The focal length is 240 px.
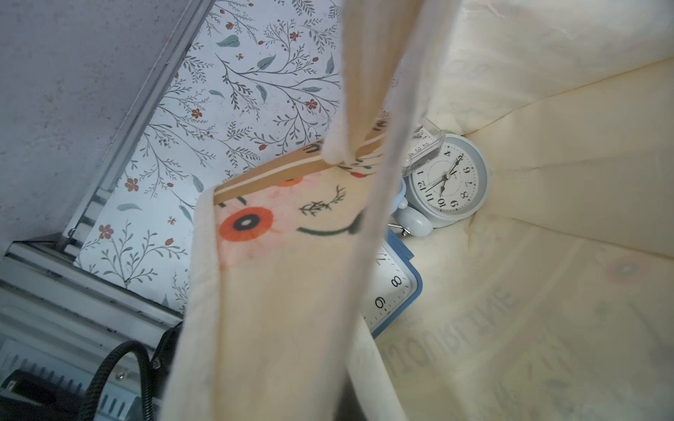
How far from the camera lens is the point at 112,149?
1.109 ft

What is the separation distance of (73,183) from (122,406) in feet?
0.914

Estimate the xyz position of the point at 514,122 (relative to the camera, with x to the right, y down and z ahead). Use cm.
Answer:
(21.6, -9.2, 26.6)

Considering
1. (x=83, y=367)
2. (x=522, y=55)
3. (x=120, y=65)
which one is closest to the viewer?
(x=522, y=55)

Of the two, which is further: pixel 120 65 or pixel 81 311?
pixel 120 65

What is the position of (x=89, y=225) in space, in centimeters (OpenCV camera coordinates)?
(-31.1, 2.1, 31.2)

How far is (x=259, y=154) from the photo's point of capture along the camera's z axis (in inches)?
12.95

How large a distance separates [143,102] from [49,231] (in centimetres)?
21.0

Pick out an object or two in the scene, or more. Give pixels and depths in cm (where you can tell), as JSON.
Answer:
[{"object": "round white alarm clock", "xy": [446, 178], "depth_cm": 28.4}, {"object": "blue-framed square clock", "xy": [396, 291]}]

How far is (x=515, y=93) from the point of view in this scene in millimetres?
237

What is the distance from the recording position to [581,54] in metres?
0.167

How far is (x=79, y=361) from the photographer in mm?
278

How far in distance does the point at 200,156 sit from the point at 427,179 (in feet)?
0.982

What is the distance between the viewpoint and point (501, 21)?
0.533 feet

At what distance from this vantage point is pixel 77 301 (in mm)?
288

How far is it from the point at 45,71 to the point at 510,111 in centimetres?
51.7

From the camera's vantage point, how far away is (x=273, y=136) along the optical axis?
33.4 centimetres

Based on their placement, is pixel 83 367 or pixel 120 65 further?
pixel 120 65
